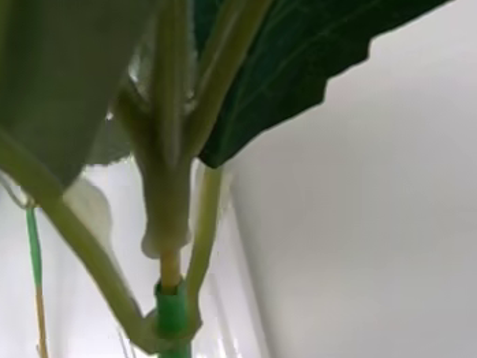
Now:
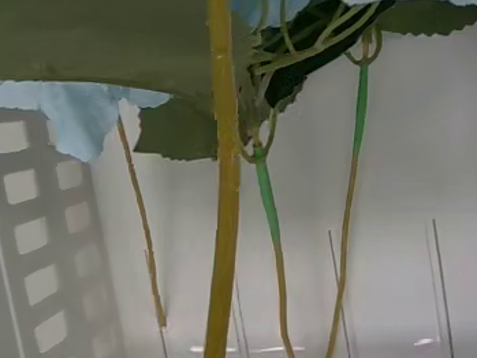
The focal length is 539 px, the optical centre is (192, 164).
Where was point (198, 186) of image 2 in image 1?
out of view
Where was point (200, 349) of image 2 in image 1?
out of view
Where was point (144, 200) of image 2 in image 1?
out of view
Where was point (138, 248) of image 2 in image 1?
out of view
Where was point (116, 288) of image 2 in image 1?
out of view
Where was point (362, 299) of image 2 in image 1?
out of view
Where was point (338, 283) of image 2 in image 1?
out of view
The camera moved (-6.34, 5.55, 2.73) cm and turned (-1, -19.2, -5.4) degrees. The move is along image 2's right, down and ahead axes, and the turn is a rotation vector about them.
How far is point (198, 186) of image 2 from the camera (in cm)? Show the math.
Match in image 1: out of view, so can't triangulate
Estimated depth: about 30.2 cm
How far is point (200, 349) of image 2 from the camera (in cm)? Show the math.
Match in image 1: out of view, so can't triangulate
Estimated depth: about 31.5 cm
